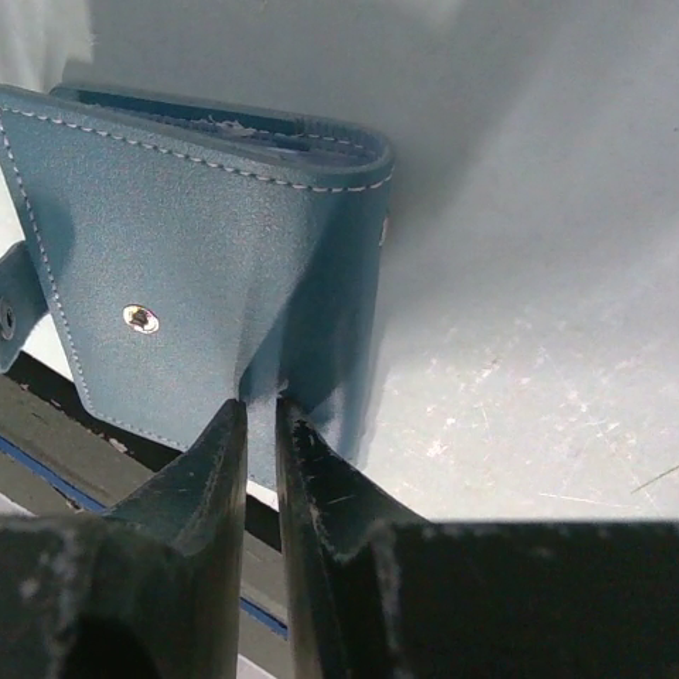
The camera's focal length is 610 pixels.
The card holder seen at x=153, y=241 is roughly 73 mm across.
